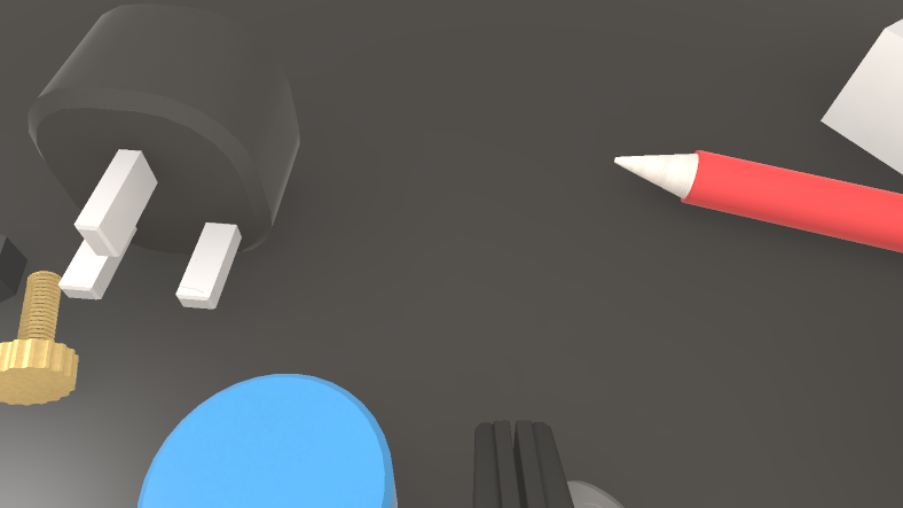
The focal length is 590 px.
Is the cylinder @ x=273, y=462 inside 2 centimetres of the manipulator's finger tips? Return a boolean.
False
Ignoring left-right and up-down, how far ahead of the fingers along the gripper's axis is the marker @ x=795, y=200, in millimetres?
58 millimetres.
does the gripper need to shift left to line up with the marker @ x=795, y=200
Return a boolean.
False
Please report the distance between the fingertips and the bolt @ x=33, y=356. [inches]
3 inches.
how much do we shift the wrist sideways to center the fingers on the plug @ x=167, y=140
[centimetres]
6 centimetres left.
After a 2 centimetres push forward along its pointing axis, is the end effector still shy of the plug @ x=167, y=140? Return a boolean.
True
